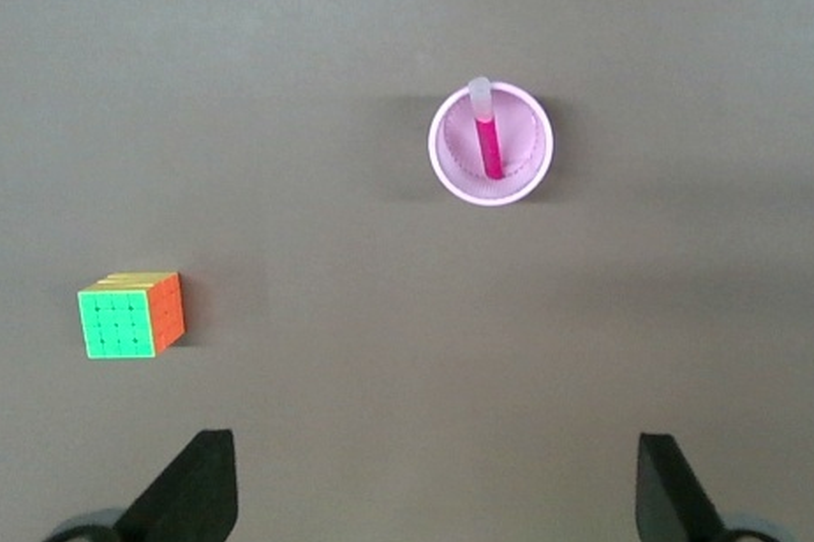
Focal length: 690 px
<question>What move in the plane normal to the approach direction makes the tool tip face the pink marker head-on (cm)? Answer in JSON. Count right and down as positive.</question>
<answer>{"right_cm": 1, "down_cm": -12}</answer>
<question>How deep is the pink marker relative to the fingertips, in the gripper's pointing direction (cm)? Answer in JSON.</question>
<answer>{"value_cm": 33}</answer>
